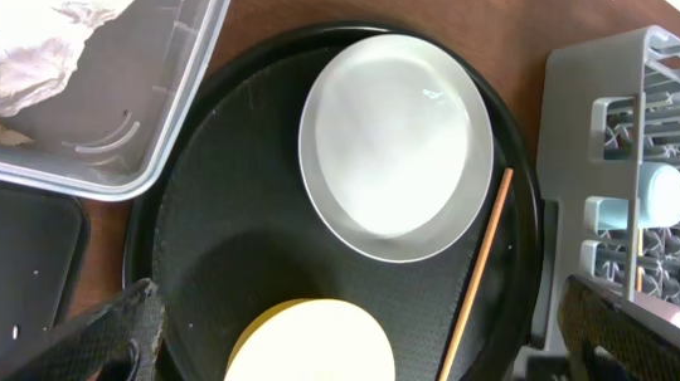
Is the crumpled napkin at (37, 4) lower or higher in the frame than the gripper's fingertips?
Higher

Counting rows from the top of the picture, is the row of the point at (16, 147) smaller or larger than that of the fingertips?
Smaller

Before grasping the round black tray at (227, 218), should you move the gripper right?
No

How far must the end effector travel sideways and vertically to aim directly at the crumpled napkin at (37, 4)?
0.180 m left, 0.049 m up

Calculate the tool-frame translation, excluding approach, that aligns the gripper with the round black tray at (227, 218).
0.098 m left, 0.095 m down

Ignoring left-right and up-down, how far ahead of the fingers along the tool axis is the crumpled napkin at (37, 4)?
0.165 m

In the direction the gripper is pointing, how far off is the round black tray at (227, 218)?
0.170 m

